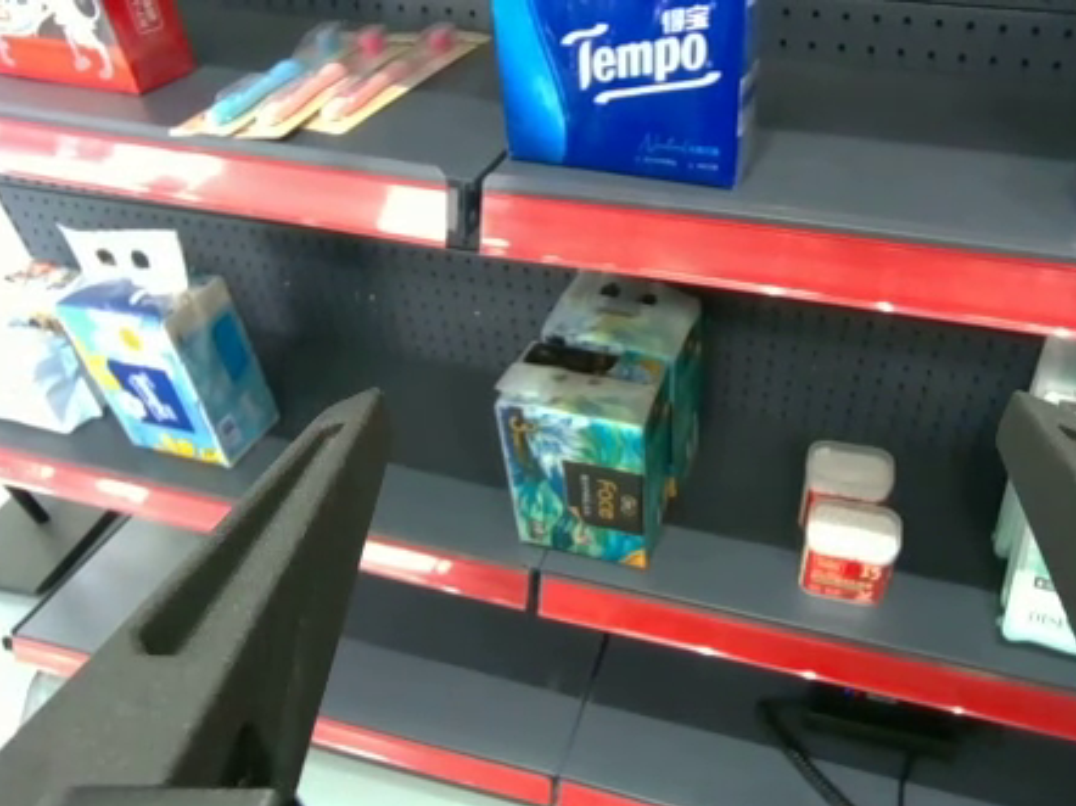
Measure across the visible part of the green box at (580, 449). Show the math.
Physical span ≈ 19.1 cm
Opposite edges: (575, 550), (586, 351)
Span in the image = sqrt((586 - 575)^2 + (550 - 351)^2) = 199 px
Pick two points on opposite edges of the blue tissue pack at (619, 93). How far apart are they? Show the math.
Physical span ≈ 15.7 cm
Opposite edges: (502, 93), (753, 93)
Span in the image = 753 - 502 = 251 px
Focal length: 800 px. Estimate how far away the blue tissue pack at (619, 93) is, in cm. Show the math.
Depth = focal length * physical span / span in the image = 800 * 15.7 / 251 = 50.0 cm
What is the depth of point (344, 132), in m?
0.551
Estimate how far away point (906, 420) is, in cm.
85.6
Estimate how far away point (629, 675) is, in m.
1.050
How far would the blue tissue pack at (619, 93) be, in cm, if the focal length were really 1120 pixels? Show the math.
Depth = focal length * physical span / span in the image = 1120 * 15.7 / 251 = 70.1 cm
